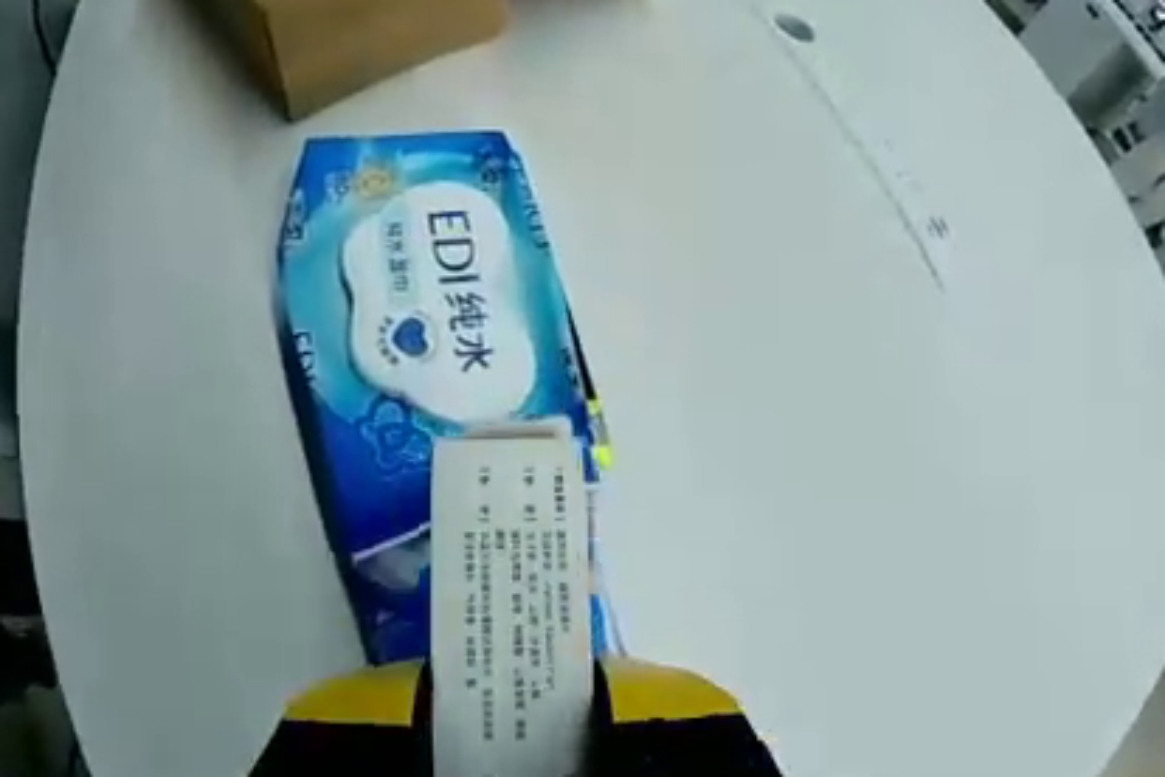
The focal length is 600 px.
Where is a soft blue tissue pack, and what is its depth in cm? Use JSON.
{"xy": [417, 280], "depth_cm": 23.7}
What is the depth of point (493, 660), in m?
0.095
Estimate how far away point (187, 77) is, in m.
0.312
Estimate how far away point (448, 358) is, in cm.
23.1
